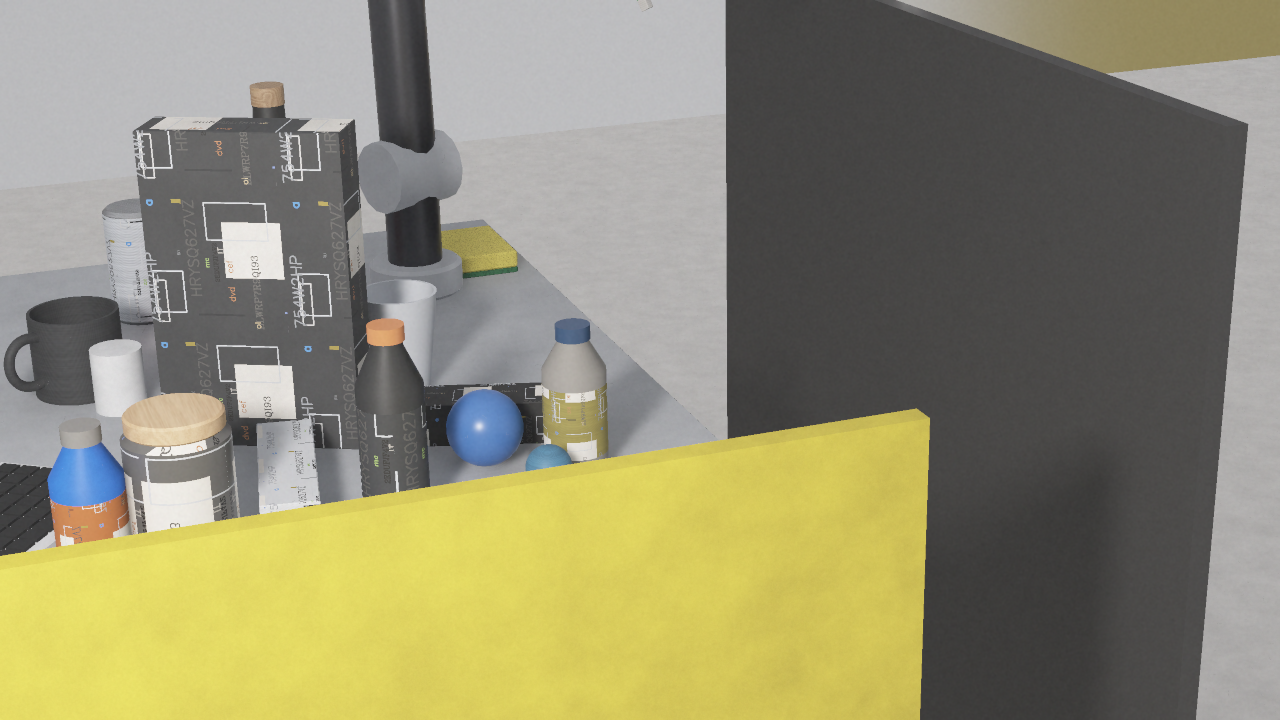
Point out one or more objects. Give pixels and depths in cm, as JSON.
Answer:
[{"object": "mug", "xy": [64, 347], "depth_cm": 187.0}, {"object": "bottle", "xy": [575, 394], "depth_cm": 168.3}]

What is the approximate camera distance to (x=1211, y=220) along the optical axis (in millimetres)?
1595

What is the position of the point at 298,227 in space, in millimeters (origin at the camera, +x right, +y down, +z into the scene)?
(-292, -113, 1709)

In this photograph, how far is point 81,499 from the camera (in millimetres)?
1478

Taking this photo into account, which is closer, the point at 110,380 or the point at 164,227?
the point at 164,227

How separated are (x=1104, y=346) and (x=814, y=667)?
492 millimetres

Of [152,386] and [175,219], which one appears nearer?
[175,219]

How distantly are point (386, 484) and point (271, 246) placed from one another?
25.3 centimetres

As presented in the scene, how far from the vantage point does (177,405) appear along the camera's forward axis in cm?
153.0

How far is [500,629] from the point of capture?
1.34 m

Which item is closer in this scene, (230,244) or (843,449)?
(843,449)

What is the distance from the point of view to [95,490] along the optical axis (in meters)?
1.48

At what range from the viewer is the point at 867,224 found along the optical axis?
7.185ft

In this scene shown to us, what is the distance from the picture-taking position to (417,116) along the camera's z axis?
2110 mm

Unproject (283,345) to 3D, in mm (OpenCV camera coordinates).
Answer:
(-311, -13, 1749)

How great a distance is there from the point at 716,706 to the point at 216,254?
618 millimetres

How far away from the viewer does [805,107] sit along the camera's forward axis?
230.2 cm

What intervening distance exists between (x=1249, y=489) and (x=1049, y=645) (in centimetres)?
204.8
